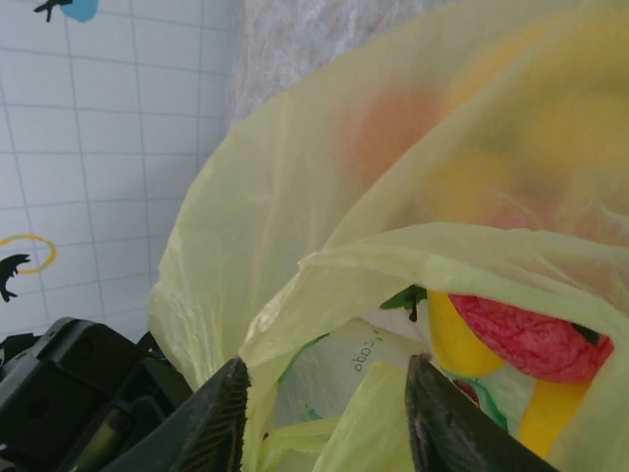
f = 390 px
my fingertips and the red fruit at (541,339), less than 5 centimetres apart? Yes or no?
No.
